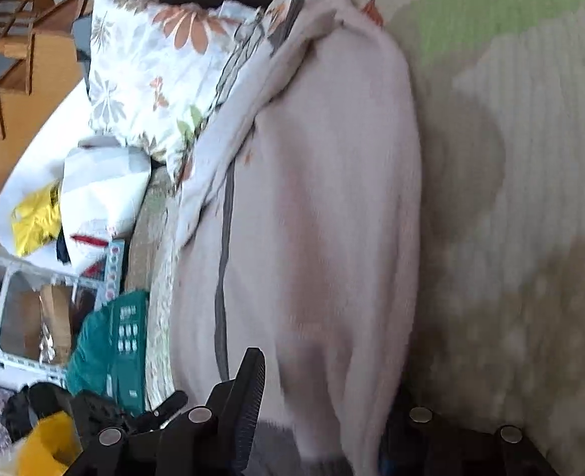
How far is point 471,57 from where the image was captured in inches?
3.57

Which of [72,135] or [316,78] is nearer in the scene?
[316,78]

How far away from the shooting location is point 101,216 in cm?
86.4

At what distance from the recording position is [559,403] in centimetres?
5.2

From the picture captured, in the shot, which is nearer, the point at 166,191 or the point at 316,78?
the point at 316,78

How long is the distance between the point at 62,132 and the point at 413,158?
3.999ft

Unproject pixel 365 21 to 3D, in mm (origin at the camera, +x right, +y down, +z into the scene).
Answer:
(42, -136, 154)

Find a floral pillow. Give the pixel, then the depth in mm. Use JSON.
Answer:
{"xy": [148, 75], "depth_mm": 526}

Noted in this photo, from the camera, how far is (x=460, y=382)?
8.4 centimetres

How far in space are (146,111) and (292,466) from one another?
716 millimetres

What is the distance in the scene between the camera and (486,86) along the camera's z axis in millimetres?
86

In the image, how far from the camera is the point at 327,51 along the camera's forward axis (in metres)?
0.18

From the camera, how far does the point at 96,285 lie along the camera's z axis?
1064 millimetres

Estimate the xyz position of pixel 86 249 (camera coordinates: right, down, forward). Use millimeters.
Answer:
(-684, 18, 861)

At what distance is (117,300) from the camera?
2.516 ft

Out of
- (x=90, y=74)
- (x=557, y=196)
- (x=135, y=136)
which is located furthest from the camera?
(x=135, y=136)

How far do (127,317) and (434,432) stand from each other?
82.3cm

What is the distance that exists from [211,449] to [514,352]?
0.305 feet
